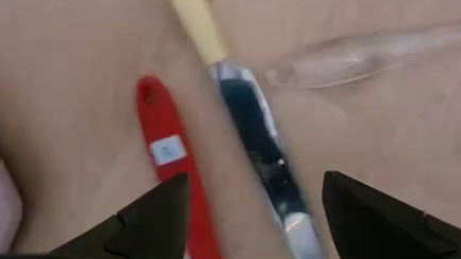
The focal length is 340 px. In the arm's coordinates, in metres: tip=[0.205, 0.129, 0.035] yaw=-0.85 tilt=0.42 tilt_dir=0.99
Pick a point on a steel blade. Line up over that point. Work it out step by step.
Steel blade: pixel (246, 135)
Where the gripper would land: (258, 173)
Gap right in the picture ≈ -0.005 m
Gap up in the picture ≈ 0.017 m
Picture right, in the arm's axes = (cos(yaw), sin(yaw)) = (cos(-0.85), sin(-0.85)) = (0.660, -0.751)
Picture up, in the arm's axes = (-sin(yaw), cos(yaw)) = (0.751, 0.660)
Move = gap right * picture right + gap up * picture up = -0.005 * (0.660, -0.751) + 0.017 * (0.751, 0.660) = (0.009, 0.015) m
Target = tip + move = (0.205, 0.129) + (0.009, 0.015) = (0.214, 0.144) m
Length of the move = sqrt(0.009^2 + 0.015^2) = 0.017 m
Lined up before moving (within 0.02 m)? 0.017 < 0.02, so yes
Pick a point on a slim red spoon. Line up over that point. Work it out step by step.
Slim red spoon: pixel (204, 235)
Where the gripper would land: (258, 173)
Gap right in the picture ≈ -0.023 m
Gap up in the picture ≈ -0.025 m
Picture right, in the arm's axes = (cos(yaw), sin(yaw)) = (cos(-0.85), sin(-0.85)) = (0.660, -0.751)
Picture up, in the arm's axes = (-sin(yaw), cos(yaw)) = (0.751, 0.660)
Move = gap right * picture right + gap up * picture up = -0.023 * (0.660, -0.751) + (-0.025) * (0.751, 0.660) = (-0.034, 0.001) m
Target = tip + move = (0.205, 0.129) + (-0.034, 0.001) = (0.171, 0.130) m
Length of the move = sqrt((-0.034)^2 + 0.001^2) = 0.034 m
Lined up before moving (within 0.02 m)? 0.034 >= 0.02, so no
